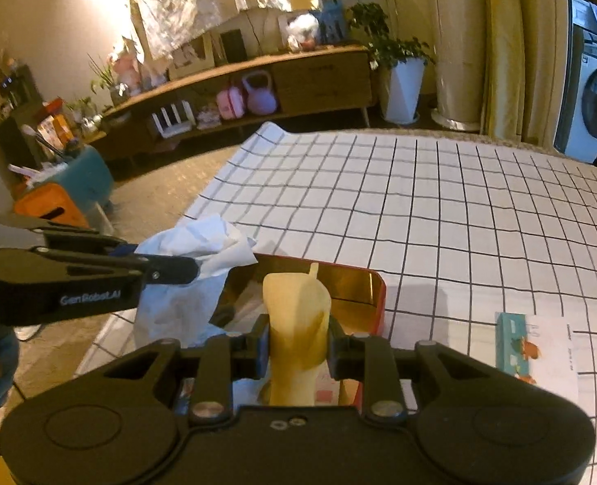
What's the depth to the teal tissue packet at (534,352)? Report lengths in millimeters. 180
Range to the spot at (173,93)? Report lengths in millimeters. 1405
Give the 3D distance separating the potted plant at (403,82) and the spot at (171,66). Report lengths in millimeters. 1296
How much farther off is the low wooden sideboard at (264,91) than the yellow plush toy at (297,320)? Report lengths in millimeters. 1248
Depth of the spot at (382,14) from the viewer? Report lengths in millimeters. 1161
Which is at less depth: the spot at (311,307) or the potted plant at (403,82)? spot at (311,307)
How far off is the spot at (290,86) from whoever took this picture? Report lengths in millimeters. 1338
